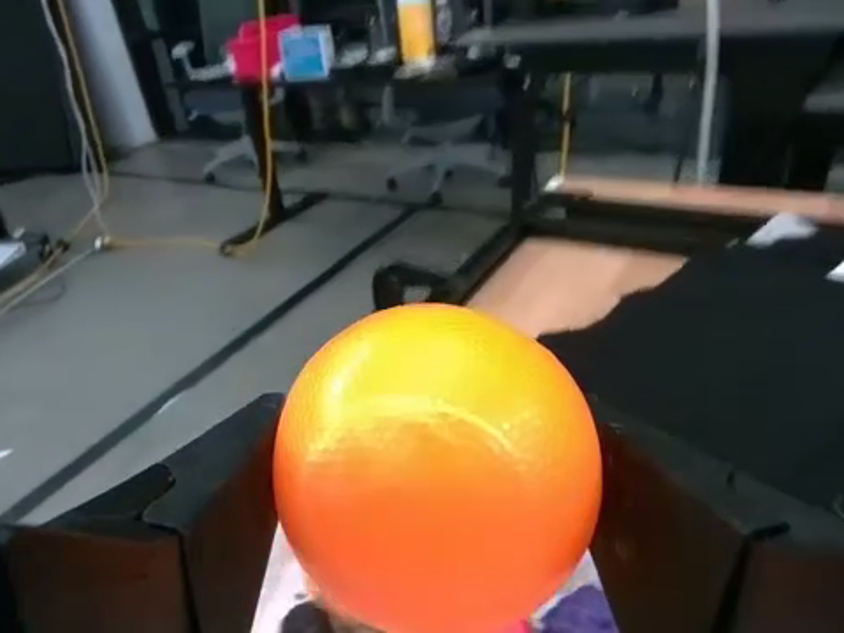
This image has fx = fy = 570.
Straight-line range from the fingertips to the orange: 4 cm.
